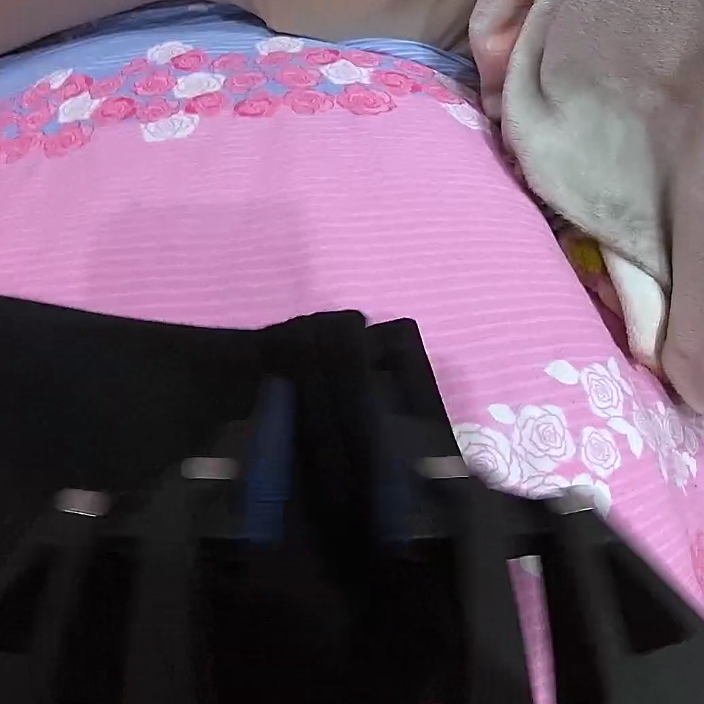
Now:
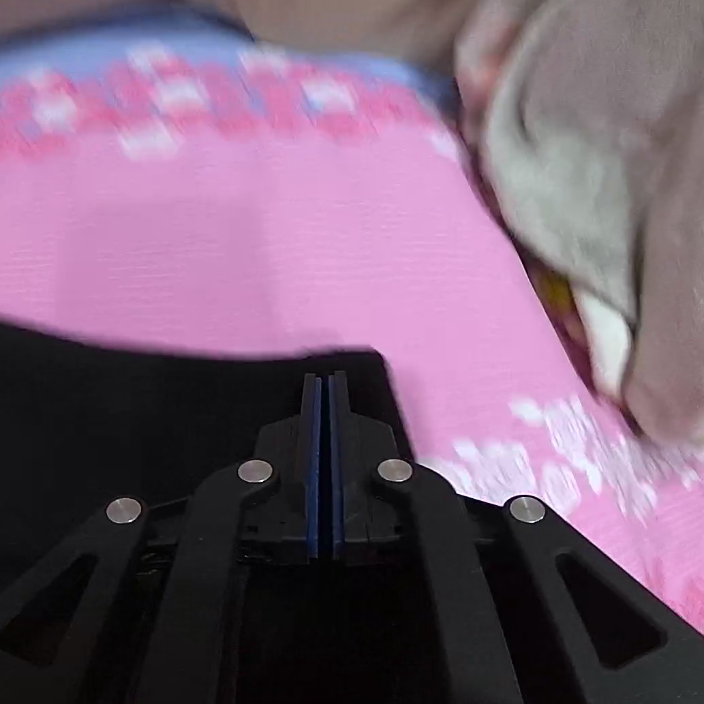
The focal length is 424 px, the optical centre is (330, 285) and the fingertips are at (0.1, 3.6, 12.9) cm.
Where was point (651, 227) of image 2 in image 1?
[676, 184]
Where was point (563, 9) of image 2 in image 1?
out of view
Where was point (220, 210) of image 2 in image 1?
[245, 191]
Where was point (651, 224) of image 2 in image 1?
[676, 180]
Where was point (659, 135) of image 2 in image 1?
[676, 90]
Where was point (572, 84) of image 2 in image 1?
[585, 44]
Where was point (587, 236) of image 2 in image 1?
[613, 197]
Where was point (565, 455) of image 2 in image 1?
[604, 418]
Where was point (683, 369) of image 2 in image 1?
out of view
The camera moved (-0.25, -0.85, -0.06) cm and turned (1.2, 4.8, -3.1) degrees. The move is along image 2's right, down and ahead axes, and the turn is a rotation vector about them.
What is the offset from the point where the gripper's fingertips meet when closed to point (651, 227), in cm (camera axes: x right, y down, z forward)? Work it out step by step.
In image 1: (676, 184)
Lens distortion: too large to triangulate
Depth ≈ 18.7 cm
Right of the camera ≈ 18.2 cm
Down from the camera ≈ -3.3 cm
From the fingertips = (right, down, depth) - fingertips = (18.2, -3.3, 18.7) - (0.1, 3.6, 12.9) = (18.1, -6.9, 5.8) cm
Between the fingers? no
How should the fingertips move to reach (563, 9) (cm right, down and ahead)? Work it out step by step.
In image 1: out of view, so can't triangulate
Depth ≈ 17.6 cm
Right of the camera ≈ 13.4 cm
Down from the camera ≈ -15.8 cm
From the fingertips = (right, down, depth) - fingertips = (13.4, -15.8, 17.6) - (0.1, 3.6, 12.9) = (13.3, -19.4, 4.7) cm
Between the fingers? no
